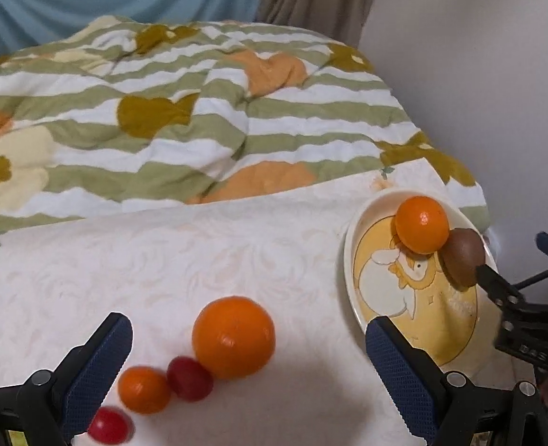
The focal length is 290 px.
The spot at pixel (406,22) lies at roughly 80.5 cm from the camera.
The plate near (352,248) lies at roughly 23.9 cm from the camera.
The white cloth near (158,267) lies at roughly 23.0 cm from the camera.
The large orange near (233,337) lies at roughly 17.4 cm from the camera.
